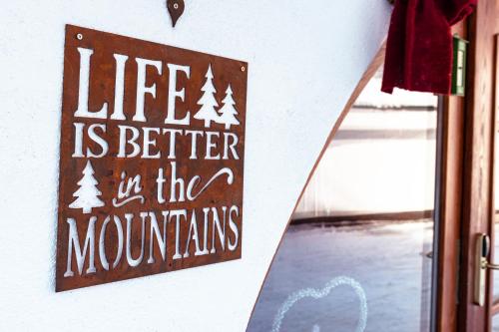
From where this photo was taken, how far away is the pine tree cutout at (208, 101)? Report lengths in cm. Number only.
202.0
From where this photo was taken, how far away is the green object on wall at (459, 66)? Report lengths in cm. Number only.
268.6
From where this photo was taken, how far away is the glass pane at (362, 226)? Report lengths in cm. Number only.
251.2
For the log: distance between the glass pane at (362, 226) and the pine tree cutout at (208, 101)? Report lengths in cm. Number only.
72.1
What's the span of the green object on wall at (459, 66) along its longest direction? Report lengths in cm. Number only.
17.6
